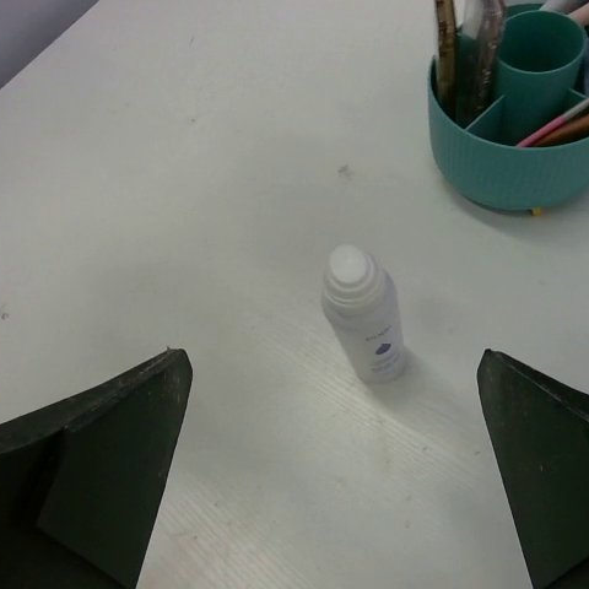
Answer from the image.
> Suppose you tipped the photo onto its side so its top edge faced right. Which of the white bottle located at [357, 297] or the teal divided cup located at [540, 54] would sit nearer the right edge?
the teal divided cup
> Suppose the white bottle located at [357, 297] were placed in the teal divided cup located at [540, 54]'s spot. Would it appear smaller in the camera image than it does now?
yes
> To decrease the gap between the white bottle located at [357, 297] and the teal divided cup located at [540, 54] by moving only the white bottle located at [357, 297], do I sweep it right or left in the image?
right
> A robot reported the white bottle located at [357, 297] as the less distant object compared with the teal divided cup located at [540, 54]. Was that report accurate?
yes
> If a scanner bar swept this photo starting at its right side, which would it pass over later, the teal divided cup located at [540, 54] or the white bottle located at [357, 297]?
the white bottle
